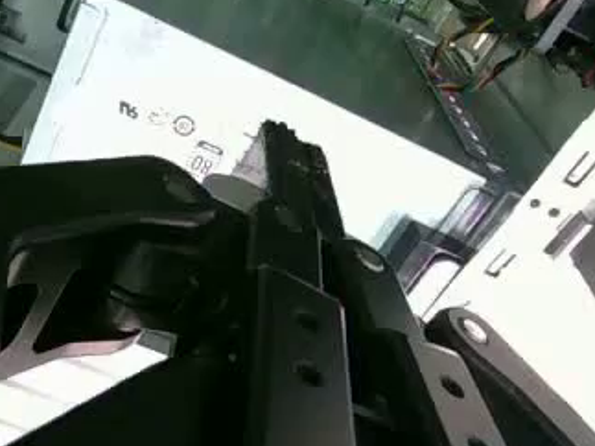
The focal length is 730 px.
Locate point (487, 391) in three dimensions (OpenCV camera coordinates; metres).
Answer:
(0.028, 0.025, 0.111)

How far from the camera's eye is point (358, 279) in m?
0.118

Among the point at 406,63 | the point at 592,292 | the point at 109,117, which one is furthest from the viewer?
the point at 592,292

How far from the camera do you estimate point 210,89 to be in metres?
0.213

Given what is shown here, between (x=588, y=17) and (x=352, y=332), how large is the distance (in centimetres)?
14.2

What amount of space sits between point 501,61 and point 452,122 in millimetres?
34

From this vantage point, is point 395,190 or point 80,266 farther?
point 395,190

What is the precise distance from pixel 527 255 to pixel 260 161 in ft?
0.382

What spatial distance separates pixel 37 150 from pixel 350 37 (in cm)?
13.6

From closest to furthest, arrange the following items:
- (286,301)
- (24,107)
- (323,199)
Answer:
(286,301) → (323,199) → (24,107)

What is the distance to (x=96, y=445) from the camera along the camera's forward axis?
0.071 meters

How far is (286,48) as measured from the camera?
23.9cm

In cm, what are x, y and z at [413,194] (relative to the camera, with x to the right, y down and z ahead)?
(3.6, -0.9, 23.5)

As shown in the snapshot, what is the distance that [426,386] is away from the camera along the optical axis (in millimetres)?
92

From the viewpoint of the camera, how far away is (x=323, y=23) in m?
0.293

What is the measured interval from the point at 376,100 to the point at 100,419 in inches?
7.28

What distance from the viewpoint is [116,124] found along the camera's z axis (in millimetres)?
217

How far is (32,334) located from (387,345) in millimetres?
49

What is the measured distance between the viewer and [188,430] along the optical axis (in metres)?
0.079

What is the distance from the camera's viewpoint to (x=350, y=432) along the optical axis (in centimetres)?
7.8

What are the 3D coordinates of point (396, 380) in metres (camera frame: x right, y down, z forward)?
(0.013, 0.021, 0.097)

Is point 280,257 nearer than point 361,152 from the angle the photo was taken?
Yes

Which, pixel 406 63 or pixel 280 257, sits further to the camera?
pixel 406 63
